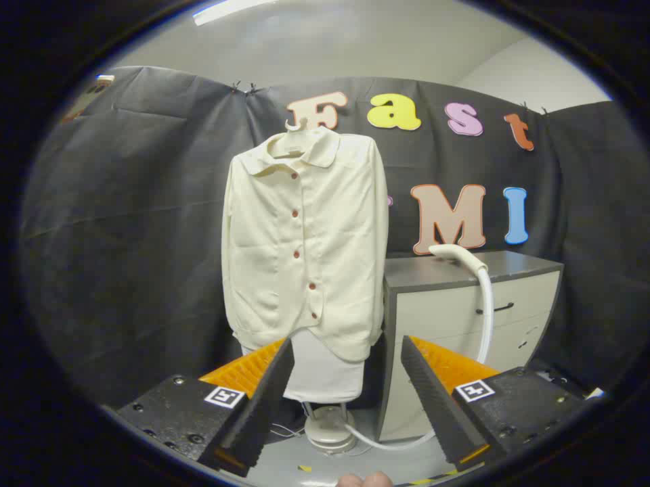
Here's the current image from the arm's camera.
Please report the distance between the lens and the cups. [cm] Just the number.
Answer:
not in view
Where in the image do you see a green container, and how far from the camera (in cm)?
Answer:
can't see any green container
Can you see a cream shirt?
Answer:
yes
